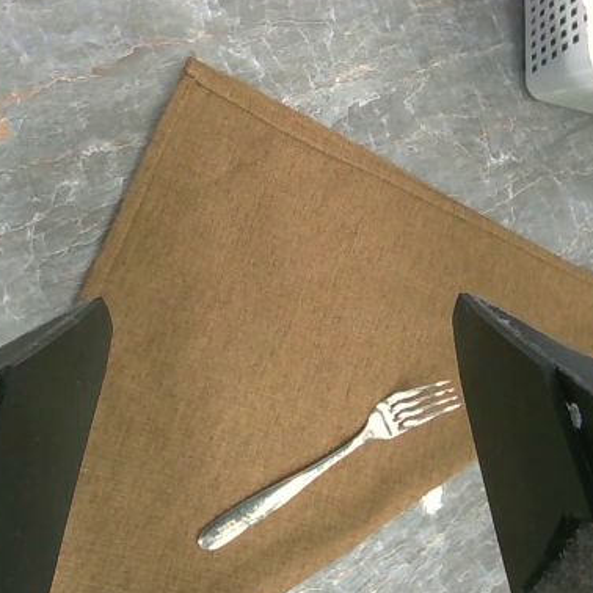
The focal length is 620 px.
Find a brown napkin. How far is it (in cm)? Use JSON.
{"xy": [280, 272], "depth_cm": 40.9}
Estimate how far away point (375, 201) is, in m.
0.445
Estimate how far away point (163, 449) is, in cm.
36.7
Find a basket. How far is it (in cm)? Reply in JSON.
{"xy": [568, 66], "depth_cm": 44.0}
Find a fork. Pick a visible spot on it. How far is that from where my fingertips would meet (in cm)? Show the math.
Where the fingertips would meet: pixel (279, 311), depth: about 14.9 cm
Fork: pixel (405, 411), depth: about 43.6 cm
Forward = object depth - fingertip depth = 43.6 - 14.9 = 28.7 cm
Right of the fingertips: about 8.6 cm
Down from the fingertips: about 10.7 cm
Total distance = sqrt(forward^2 + right^2 + down^2) = sqrt(28.7^2 + 8.6^2 + 10.7^2) = 31.8 cm
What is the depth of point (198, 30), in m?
0.407
